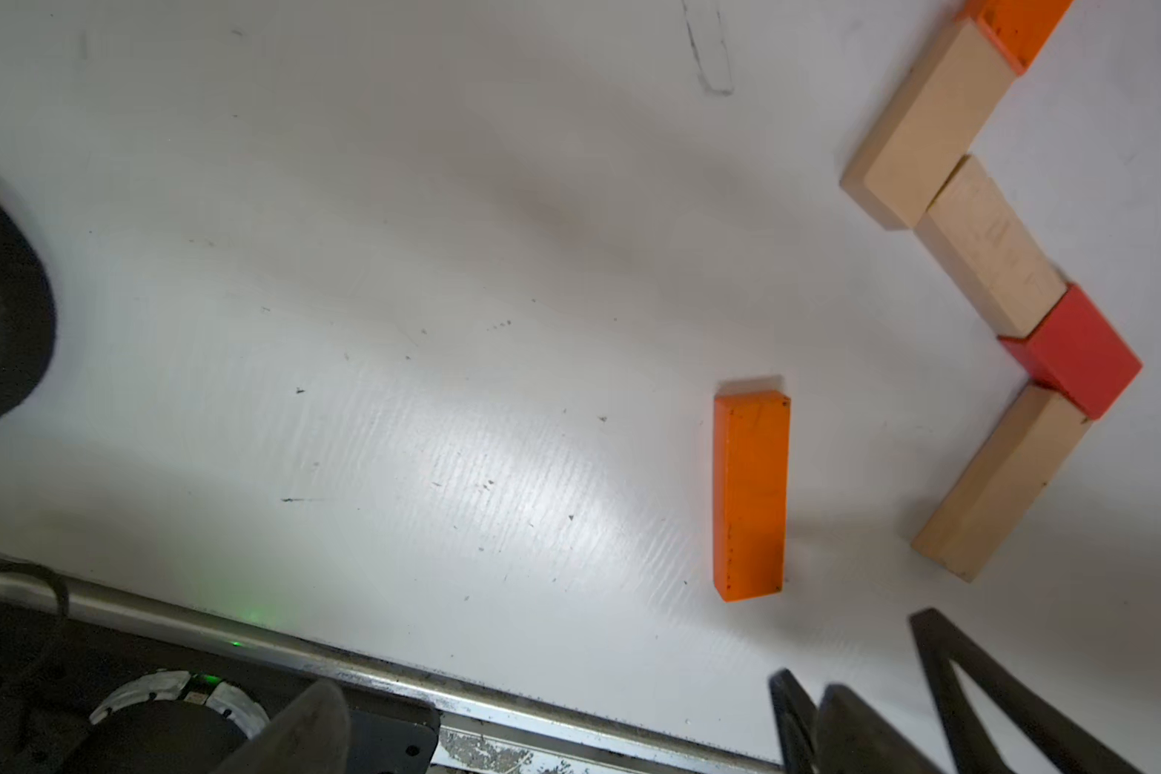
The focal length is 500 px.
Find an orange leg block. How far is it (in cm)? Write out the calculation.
Pixel: (749, 418)
Edge pixels: (747, 597), (752, 393)
Apparent span = √((752 − 747)² + (597 − 393)²) = 204 px
Real span ≈ 8.8 cm
Distance = focal length × real span ÷ apparent span = 500 × 8.8 ÷ 204 = 21.6 cm
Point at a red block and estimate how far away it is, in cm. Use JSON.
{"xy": [1076, 353], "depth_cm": 21.3}
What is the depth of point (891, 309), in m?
0.211
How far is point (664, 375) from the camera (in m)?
0.204
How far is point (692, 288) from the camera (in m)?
0.196
